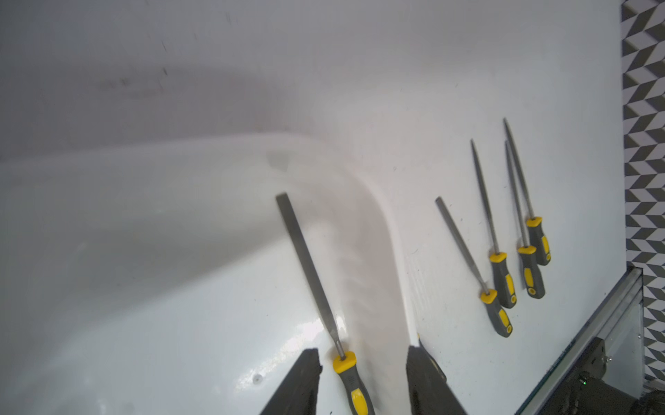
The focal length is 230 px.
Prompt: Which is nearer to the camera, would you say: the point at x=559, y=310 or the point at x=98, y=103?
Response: the point at x=98, y=103

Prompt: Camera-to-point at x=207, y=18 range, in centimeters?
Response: 13.7 cm

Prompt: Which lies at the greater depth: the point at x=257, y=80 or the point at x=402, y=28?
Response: the point at x=402, y=28

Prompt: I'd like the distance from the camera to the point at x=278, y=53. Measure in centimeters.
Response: 15.5 cm

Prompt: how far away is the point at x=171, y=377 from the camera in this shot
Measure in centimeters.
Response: 13.8 cm

